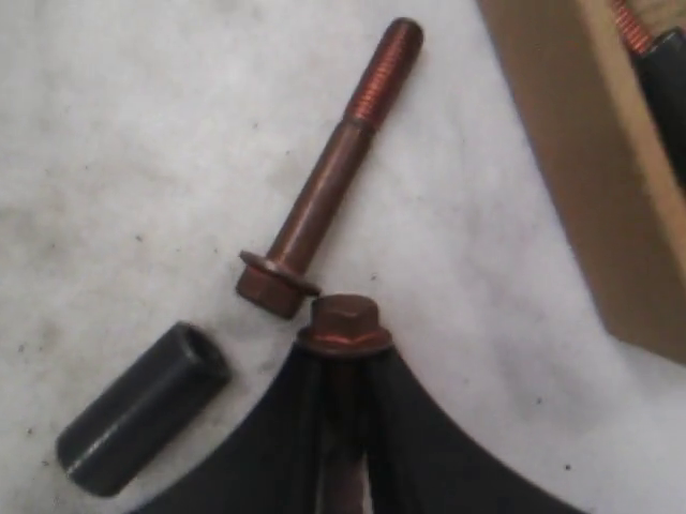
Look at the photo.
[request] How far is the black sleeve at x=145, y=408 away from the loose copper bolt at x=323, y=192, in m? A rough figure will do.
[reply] 0.06 m.
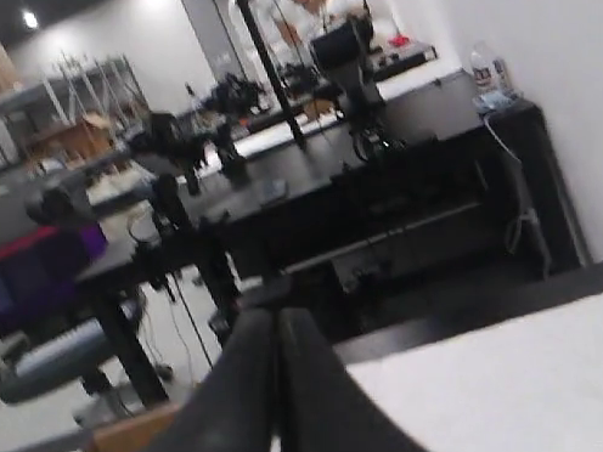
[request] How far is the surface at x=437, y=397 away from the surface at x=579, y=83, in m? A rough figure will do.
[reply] 0.55 m.
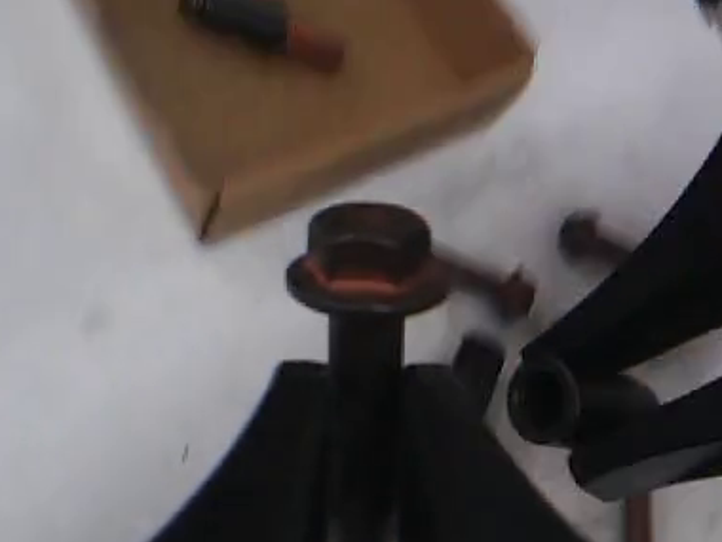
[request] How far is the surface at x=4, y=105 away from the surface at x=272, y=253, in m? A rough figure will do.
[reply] 0.11 m.
